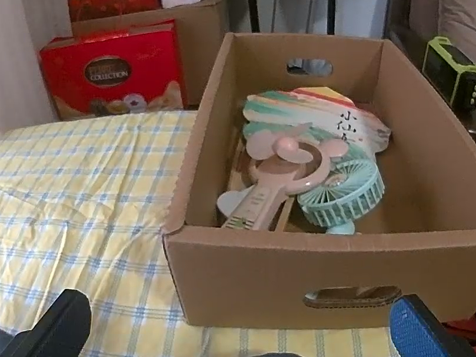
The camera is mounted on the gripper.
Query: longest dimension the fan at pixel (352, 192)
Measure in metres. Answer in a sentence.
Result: A ruler laid along the fan at pixel (352, 192) would read about 0.075 metres.
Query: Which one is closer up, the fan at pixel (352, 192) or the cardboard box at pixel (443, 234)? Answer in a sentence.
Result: Weighing the fan at pixel (352, 192) against the cardboard box at pixel (443, 234) for camera distance, the nearer is the cardboard box.
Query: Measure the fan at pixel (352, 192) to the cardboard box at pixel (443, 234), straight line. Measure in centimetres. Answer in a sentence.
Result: The fan at pixel (352, 192) and the cardboard box at pixel (443, 234) sit about 11.2 centimetres from each other.
